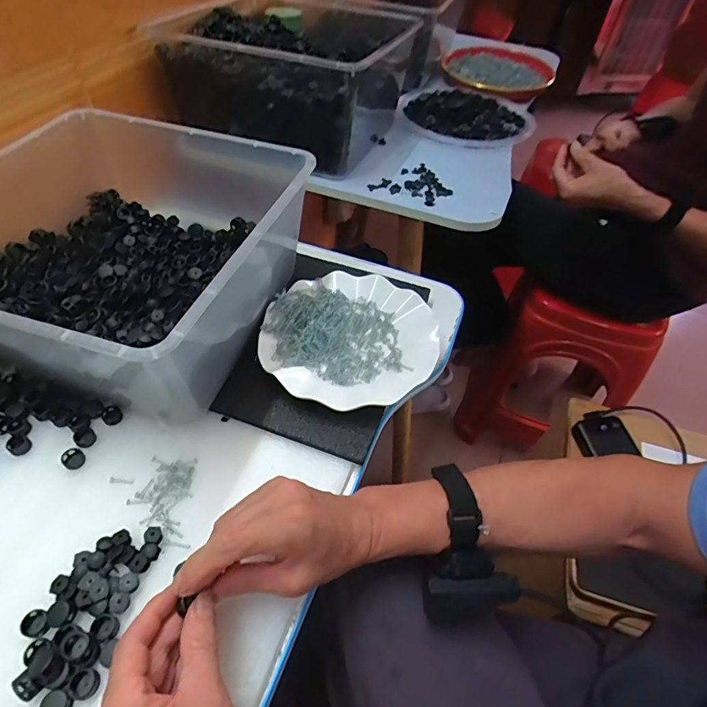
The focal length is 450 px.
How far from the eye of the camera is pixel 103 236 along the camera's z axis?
55.4 centimetres

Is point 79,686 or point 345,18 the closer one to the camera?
point 79,686

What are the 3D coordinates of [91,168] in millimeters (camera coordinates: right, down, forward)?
(-331, -233, 574)

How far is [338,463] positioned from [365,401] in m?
0.06

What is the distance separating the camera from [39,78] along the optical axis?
0.50 metres

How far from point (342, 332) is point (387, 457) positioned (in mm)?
768

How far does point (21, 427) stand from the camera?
418 millimetres

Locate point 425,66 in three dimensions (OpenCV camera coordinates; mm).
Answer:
(140, -559, 880)

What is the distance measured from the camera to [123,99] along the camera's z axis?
1.899 ft

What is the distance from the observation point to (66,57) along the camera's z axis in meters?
0.50

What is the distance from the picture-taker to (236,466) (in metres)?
0.41

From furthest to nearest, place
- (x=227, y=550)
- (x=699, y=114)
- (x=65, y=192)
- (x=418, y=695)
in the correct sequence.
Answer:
(x=699, y=114), (x=65, y=192), (x=418, y=695), (x=227, y=550)

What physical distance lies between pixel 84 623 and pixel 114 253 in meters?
0.39

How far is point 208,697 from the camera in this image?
26.3cm

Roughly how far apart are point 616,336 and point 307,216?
92.8 cm

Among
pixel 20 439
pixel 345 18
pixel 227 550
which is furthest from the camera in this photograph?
pixel 345 18

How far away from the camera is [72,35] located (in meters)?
0.49

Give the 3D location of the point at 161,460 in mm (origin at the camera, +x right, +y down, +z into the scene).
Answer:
(-173, 97, 409)

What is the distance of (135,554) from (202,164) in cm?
52.5

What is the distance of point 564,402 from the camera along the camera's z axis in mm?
1314

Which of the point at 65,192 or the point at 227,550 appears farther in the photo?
the point at 65,192

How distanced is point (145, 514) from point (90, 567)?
0.05 m

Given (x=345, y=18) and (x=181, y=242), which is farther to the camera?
(x=345, y=18)
